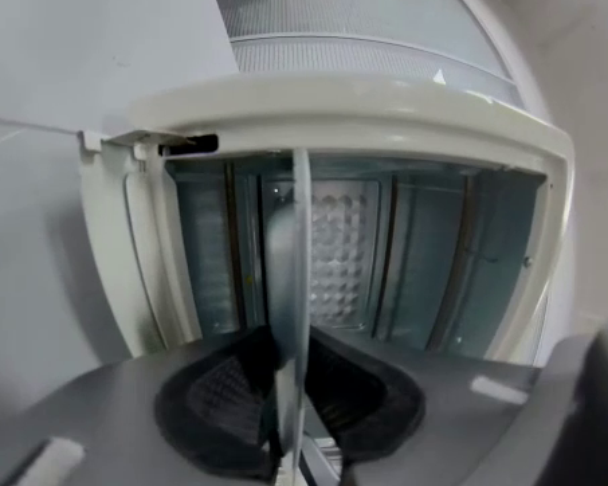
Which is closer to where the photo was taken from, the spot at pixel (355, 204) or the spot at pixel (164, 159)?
The spot at pixel (164, 159).
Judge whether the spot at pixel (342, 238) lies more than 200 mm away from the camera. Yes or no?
Yes.
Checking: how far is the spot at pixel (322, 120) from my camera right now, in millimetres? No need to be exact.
60 mm.
